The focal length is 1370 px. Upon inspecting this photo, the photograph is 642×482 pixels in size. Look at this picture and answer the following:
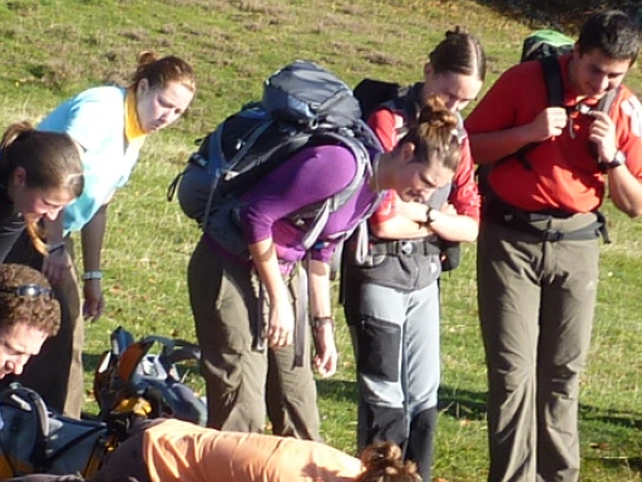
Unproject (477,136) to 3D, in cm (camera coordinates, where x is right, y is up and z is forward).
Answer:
(67, 45, 593)

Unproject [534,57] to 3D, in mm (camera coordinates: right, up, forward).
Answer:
(956, 822, 6164)

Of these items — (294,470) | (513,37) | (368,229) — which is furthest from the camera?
(513,37)

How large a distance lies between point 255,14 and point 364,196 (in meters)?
23.6

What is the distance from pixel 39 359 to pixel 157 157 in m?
9.81

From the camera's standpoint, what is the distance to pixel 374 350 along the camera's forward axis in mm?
5632

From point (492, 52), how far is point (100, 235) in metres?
23.5

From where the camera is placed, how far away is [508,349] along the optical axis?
597 cm

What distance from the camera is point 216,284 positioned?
5199 mm

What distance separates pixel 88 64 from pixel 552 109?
17.3 meters

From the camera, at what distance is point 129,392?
594cm

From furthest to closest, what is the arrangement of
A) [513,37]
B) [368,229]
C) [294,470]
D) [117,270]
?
[513,37] → [117,270] → [368,229] → [294,470]

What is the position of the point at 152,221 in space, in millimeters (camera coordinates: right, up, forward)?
(-1486, 171, 12003)

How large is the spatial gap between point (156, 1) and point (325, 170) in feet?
76.3

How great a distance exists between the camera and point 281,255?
5205mm

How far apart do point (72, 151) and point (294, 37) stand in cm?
2246

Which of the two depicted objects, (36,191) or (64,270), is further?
(64,270)

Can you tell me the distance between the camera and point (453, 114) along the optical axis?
5309 millimetres

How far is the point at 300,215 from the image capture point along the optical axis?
507cm

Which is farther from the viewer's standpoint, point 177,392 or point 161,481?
point 177,392

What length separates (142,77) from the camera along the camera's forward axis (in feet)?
18.8

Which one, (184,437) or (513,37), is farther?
(513,37)

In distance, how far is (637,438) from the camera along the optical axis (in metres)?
8.21
